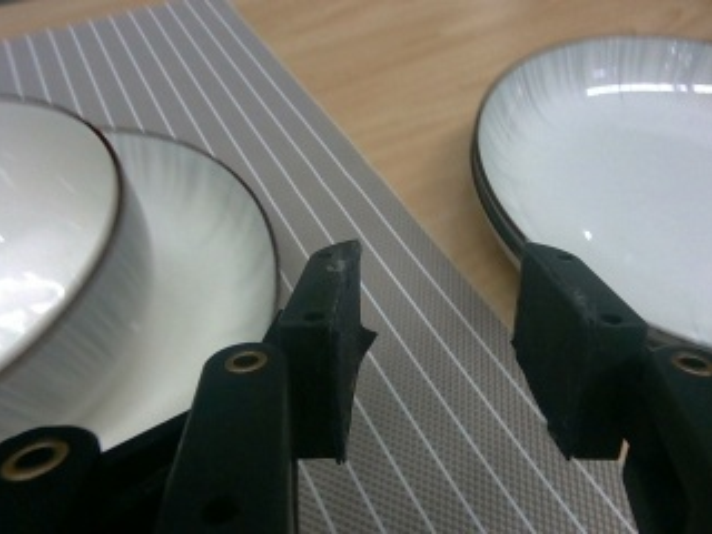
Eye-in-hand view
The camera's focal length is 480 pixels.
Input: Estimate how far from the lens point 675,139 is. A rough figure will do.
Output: Estimated at 22 centimeters.
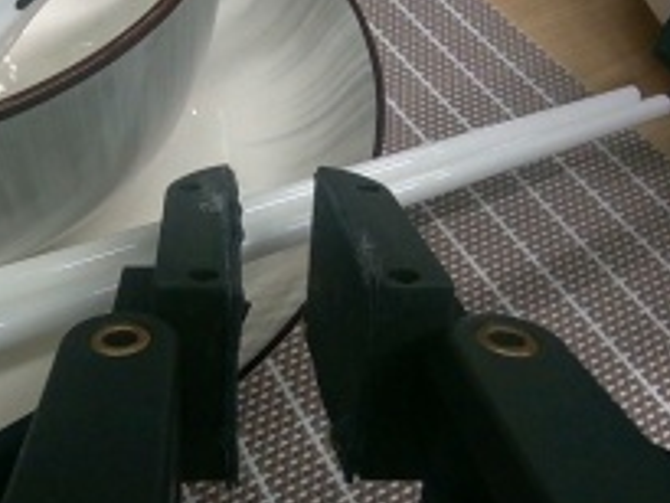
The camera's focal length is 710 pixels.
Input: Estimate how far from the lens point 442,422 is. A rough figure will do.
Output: Estimated at 8 centimeters.
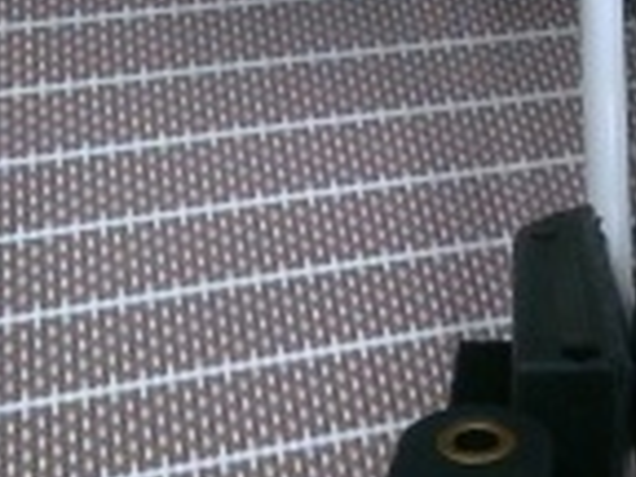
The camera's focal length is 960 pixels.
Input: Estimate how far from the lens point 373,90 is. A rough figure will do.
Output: Estimated at 16 centimeters.
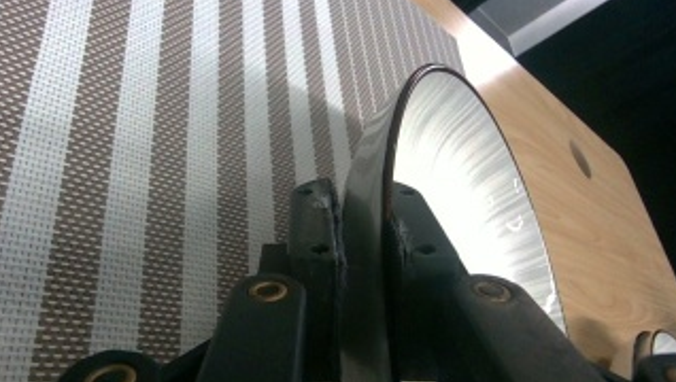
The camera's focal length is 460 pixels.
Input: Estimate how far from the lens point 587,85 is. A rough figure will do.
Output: Estimated at 149 centimeters.
